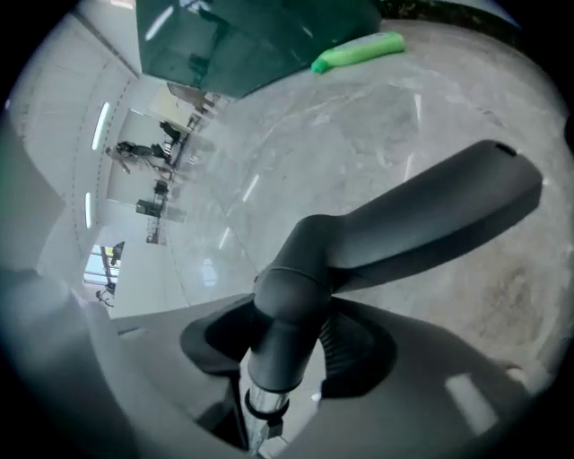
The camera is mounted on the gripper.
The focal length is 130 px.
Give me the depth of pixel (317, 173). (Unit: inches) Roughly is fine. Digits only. 17
